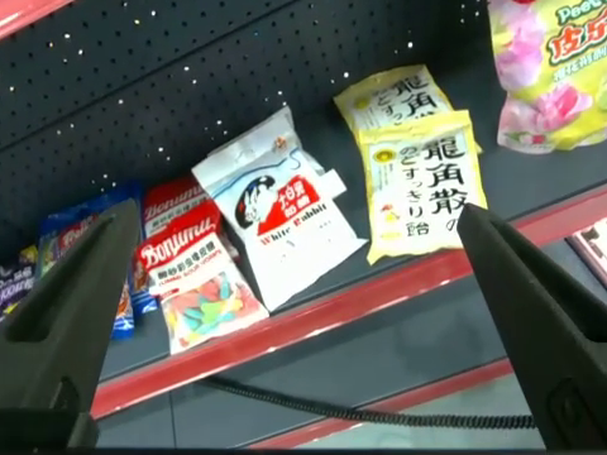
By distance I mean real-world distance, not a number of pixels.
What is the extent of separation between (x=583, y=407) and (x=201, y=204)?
1.672 ft

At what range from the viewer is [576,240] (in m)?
0.824

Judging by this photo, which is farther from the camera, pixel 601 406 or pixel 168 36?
pixel 168 36

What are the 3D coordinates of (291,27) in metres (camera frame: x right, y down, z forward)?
(-0.016, -0.248, 0.523)

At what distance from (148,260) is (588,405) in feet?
1.663

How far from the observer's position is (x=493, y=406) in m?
0.794

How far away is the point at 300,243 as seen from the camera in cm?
48.7

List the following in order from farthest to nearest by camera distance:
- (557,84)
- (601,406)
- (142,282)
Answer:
1. (142,282)
2. (557,84)
3. (601,406)

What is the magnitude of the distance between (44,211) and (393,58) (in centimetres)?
56.9

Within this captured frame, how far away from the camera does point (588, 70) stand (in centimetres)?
43.1

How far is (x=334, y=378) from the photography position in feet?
2.667

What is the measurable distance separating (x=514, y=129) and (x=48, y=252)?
63.1 cm

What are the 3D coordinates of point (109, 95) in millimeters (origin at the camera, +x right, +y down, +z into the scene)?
(-247, -167, 516)

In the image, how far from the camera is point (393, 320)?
2.759 ft

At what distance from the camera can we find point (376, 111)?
57.2 cm

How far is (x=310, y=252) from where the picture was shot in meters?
0.484

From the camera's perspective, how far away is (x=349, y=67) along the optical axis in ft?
1.945

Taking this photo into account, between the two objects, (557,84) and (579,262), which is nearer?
(557,84)

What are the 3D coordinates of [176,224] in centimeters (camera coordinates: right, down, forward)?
(-16.6, -0.3, 53.3)

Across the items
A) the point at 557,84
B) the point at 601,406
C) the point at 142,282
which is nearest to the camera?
the point at 601,406

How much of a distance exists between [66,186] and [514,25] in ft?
1.945

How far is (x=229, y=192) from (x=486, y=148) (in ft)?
1.039

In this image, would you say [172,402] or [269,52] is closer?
[269,52]
